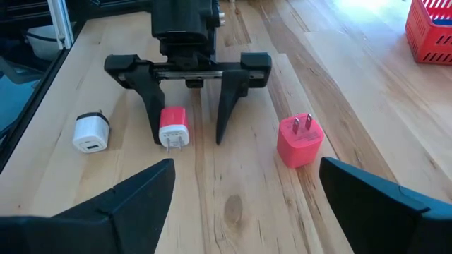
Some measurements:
Decreasing the gripper's distance from the red adapter at <300, 137> requires a lateral move to the right.
If the white adapter at <90, 140> were picked up and set down at the red adapter at <300, 137>, it would have traveled across the image to the right.
